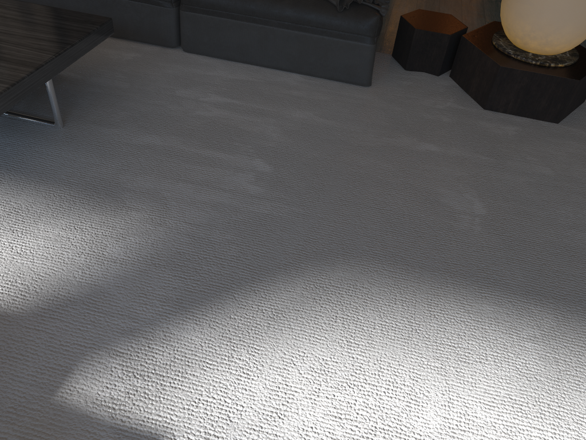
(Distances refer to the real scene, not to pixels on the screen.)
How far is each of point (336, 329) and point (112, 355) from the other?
2.02 feet

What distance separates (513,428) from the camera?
1283 mm

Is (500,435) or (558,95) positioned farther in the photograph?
(558,95)

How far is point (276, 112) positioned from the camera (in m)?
2.34

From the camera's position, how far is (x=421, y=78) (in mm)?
2716

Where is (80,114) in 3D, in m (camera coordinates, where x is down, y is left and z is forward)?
(-0.45, 0.91, 2.18)

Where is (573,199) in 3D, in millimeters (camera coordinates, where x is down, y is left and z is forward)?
(-81, -1121, 2027)

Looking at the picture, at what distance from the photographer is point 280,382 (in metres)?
1.32

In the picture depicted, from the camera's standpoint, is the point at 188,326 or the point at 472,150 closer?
the point at 188,326

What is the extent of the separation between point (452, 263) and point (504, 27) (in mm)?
1436

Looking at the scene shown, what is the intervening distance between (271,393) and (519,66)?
6.42 ft

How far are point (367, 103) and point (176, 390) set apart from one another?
1683 mm

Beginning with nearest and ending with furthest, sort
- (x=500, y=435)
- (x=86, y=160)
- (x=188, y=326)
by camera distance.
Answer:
(x=500, y=435)
(x=188, y=326)
(x=86, y=160)

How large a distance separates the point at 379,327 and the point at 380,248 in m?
0.33

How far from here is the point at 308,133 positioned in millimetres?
2229

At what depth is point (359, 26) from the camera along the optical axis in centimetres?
243

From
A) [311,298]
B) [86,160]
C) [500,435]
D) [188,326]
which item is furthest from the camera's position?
[86,160]

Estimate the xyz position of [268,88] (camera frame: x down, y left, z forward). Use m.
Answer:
(-0.65, 0.12, 2.50)

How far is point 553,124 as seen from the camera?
8.13 ft

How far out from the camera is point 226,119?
2.25 meters

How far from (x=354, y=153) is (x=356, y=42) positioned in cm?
67

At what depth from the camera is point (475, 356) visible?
143 cm

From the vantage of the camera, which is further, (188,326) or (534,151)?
(534,151)
